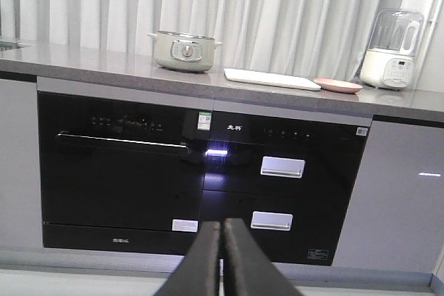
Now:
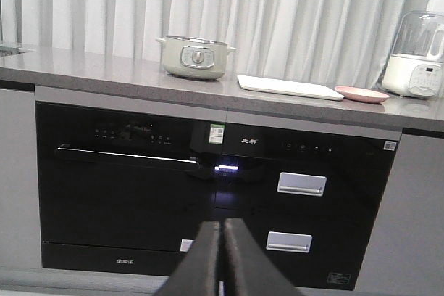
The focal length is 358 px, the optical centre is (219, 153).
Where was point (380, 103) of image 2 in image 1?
[355, 93]
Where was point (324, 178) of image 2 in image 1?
[303, 162]
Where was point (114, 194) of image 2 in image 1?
[110, 177]
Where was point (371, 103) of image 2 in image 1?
[346, 93]
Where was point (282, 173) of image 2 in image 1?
[264, 157]
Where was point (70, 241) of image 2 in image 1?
[70, 221]
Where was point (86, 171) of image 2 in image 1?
[84, 156]
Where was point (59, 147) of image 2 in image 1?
[59, 133]
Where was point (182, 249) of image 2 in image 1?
[174, 229]
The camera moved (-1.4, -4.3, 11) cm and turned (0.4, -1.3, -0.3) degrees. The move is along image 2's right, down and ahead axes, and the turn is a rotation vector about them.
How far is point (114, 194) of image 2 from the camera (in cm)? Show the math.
Match in image 1: (110, 177)
Lens distortion: small
Without the rotation = (110, 177) rotated by (-0.4, 1.3, 0.3) degrees = (119, 179)
Shift in y = 179 - 194 = -15 px
Pixels from centre = 179 - 153 = 26 px
Depth = (focal length · move down - pixels from centre · move ahead) / shift = (358 · (-4.3) - 26 · 11) / (-15) = (-1539.4 - 286) / (-15) = -1825.4 / (-15) = 121.7 cm
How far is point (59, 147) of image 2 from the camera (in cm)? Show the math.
Match in image 1: (59, 133)
Lens distortion: small
Without the rotation = (59, 133) rotated by (-0.4, 1.3, 0.3) degrees = (69, 135)
Shift in y = 135 - 147 = -12 px
Pixels from centre = 135 - 153 = -18 px
Depth = (focal length · move down - pixels from centre · move ahead) / shift = (358 · (-4.3) - (-18) · 11) / (-12) = (-1539.4 - (-198)) / (-12) = -1341.4 / (-12) = 111.8 cm
